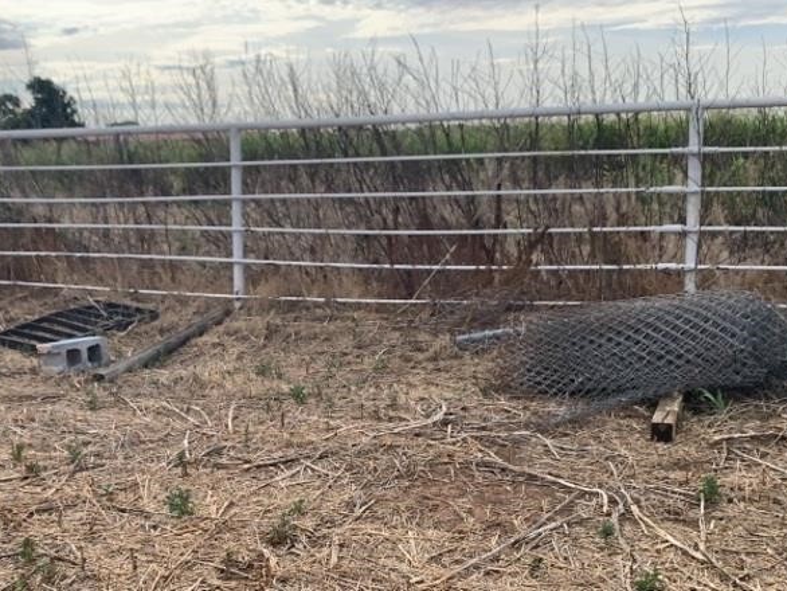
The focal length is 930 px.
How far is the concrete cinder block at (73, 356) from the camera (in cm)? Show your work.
Edges: (38, 358), (108, 350)
Physical span ≈ 38.5 cm
Span in pixels = √((108 - 38)² + (358 - 350)²) = 70 px
Depth = focal length × physical span / span in pixels = 930 × 38.5 / 70 = 511.5 cm
